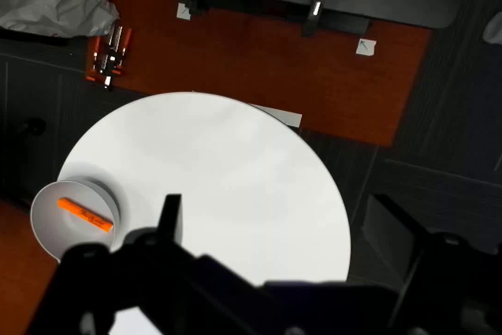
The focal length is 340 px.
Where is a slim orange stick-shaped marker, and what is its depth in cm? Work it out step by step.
Pixel: (86, 215)
Edge pixels: (58, 199), (112, 228)
Apparent size = √((112 − 58)² + (228 − 199)²) = 61 px
Actual size ≈ 12.4 cm
Distance from the camera = focal length × actual size ÷ apparent size = 340 × 12.4 ÷ 61 = 69.1 cm
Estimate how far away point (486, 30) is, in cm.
119.6
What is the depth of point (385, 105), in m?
1.324
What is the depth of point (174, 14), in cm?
135.6
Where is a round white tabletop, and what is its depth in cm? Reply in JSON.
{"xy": [234, 163], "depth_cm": 62.3}
